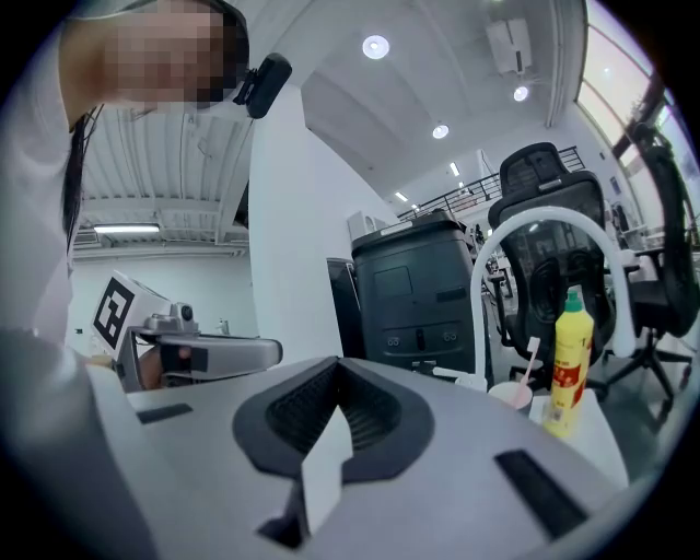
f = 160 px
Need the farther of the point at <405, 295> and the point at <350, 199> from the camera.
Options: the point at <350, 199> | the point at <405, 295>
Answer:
the point at <350, 199>
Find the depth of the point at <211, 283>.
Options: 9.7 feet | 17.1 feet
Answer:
9.7 feet
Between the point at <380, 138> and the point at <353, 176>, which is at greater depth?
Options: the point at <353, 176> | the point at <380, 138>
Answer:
the point at <380, 138>
